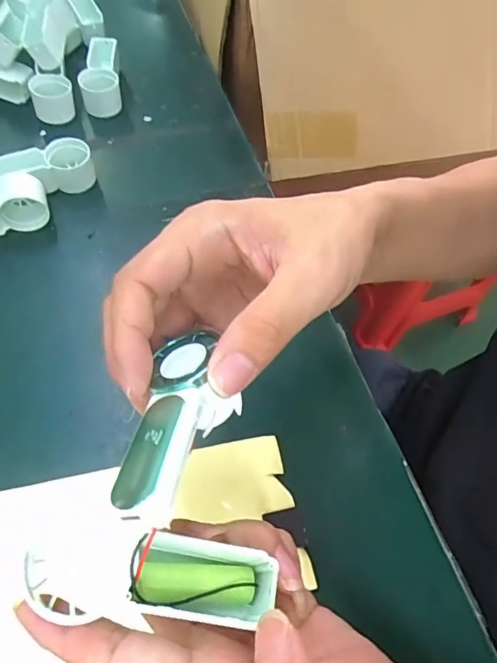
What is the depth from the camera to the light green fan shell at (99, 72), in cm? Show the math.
Edges: (95, 37), (101, 118)
Physical size across the line of sight ~ 8.8 cm
Size in the image = sqrt((101 - 95)**2 + (118 - 37)**2) = 81 px
Focal length ~ 470 px
Distance = focal length * physical size / size in the image = 470 * 8.8 / 81 = 51.1 cm
